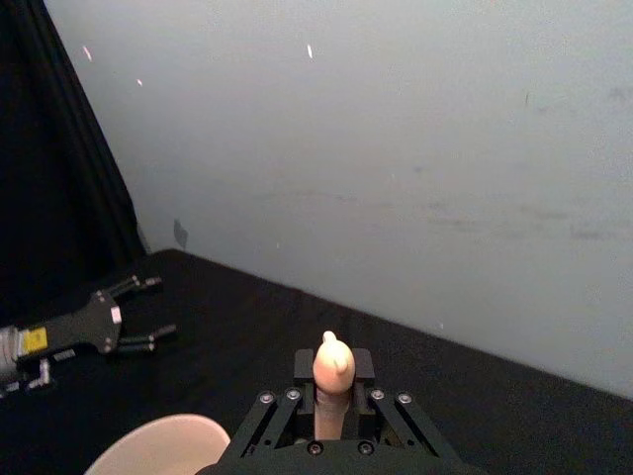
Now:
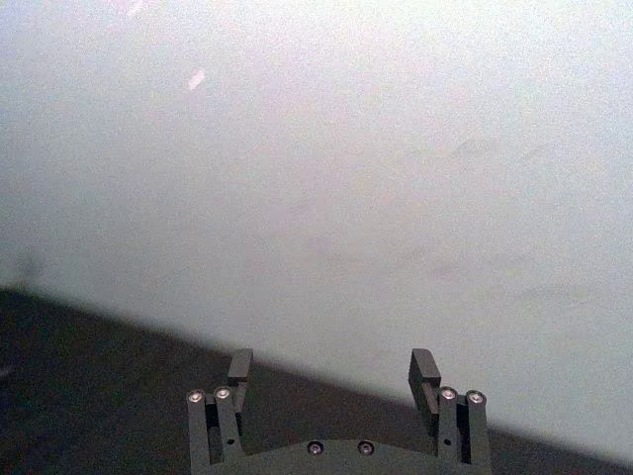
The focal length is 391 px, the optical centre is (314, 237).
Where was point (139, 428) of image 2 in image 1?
[279, 370]
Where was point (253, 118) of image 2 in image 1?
[366, 84]
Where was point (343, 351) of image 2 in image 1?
[464, 312]
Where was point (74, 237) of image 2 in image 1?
[215, 203]
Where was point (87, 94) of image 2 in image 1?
[215, 76]
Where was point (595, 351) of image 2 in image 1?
out of view
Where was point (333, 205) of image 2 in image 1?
[452, 167]
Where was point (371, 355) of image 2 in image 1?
[493, 317]
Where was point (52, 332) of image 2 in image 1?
[206, 285]
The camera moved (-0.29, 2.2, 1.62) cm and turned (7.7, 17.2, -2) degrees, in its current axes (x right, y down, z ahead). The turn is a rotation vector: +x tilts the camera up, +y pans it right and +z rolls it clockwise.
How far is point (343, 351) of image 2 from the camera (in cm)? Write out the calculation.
Match in image 1: (464, 312)
Lens distortion: small
Corrected for the turn = (464, 312) rotated by (-7.7, -17.2, 2) degrees = (339, 365)
Shift in y = 365 − 351 = 14 px
Pixels from centre = 365 − 237 = 128 px
Depth = (focal length × move down − pixels from centre × move ahead) / shift = (391 × 2.2 − 128 × 1.62) / 14 = (860.2 − 207.36) / 14 = 652.84 / 14 = 46.6 cm
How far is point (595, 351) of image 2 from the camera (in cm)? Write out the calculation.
Match in image 1: out of view, so can't triangulate
Depth ≈ 35.1 cm
